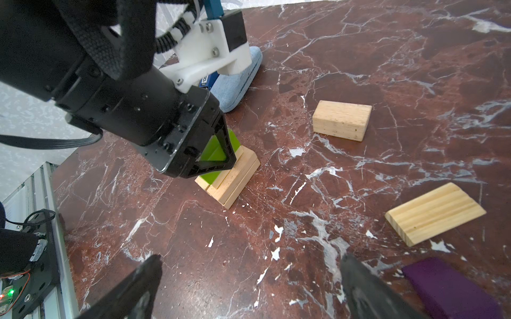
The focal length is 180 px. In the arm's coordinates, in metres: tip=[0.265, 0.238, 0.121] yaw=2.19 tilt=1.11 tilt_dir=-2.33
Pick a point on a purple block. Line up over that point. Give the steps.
Purple block: pixel (453, 290)
Where the gripper would land: (286, 278)
Offset right in the picture ≈ 0.120 m
Offset up in the picture ≈ -0.011 m
Picture right, in the arm's axes = (cos(yaw), sin(yaw)) = (cos(2.19), sin(2.19)) = (-0.580, 0.814)
Picture up, in the arm's axes = (-sin(yaw), cos(yaw)) = (-0.814, -0.580)
Move = offset right × picture right + offset up × picture up = 0.120 × (-0.580, 0.814) + (-0.011) × (-0.814, -0.580) = (-0.061, 0.104) m
New position = tip + move = (0.265, 0.238) + (-0.061, 0.104) = (0.204, 0.342) m
Distance to move = √((-0.061)² + 0.104²) = 0.121 m
Lined up before moving (within 0.02 m)? 0.121 ≥ 0.02, so no
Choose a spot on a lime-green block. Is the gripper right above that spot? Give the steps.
Lime-green block: pixel (211, 154)
Where the gripper would land: (286, 278)
Offset right in the picture ≈ -0.053 m
Offset up in the picture ≈ 0.104 m
Picture right, in the arm's axes = (cos(yaw), sin(yaw)) = (cos(2.19), sin(2.19)) = (-0.580, 0.814)
Picture up, in the arm's axes = (-sin(yaw), cos(yaw)) = (-0.814, -0.580)
Move = offset right × picture right + offset up × picture up = -0.053 × (-0.580, 0.814) + 0.104 × (-0.814, -0.580) = (-0.054, -0.103) m
New position = tip + move = (0.265, 0.238) + (-0.054, -0.103) = (0.211, 0.135) m
Distance to move = √((-0.054)² + (-0.103)²) = 0.116 m
Lined up (within 0.02 m)? 0.116 ≥ 0.02, so no
